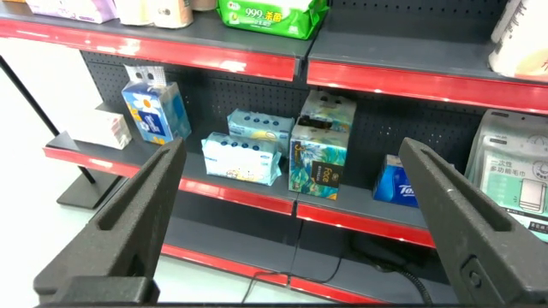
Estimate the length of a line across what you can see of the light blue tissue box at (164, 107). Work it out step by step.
Real size: about 15.0 cm
Opposite edges: (134, 117), (183, 102)
Size in pixels = sqrt((183 - 134)^2 + (117 - 102)^2) = 51 px
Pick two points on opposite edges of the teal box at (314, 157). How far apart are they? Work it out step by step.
Real size: about 12.6 cm
Opposite edges: (290, 152), (344, 164)
Size in pixels = sqrt((344 - 290)^2 + (164 - 152)^2) = 55 px
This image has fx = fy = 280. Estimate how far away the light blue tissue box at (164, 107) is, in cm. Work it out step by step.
Distance from the camera = focal length * real size / size in pixels = 280 * 15.0 / 51 = 82.4 cm
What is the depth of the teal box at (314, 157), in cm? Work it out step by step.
Distance from the camera = focal length * real size / size in pixels = 280 * 12.6 / 55 = 64.1 cm
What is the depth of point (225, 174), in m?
0.77
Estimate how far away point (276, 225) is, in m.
1.08
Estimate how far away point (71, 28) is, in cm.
56.2
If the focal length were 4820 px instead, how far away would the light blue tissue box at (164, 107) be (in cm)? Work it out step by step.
Distance from the camera = focal length * real size / size in pixels = 4820 * 15.0 / 51 = 1417.6 cm
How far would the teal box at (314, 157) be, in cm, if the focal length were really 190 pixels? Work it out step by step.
Distance from the camera = focal length * real size / size in pixels = 190 * 12.6 / 55 = 43.5 cm
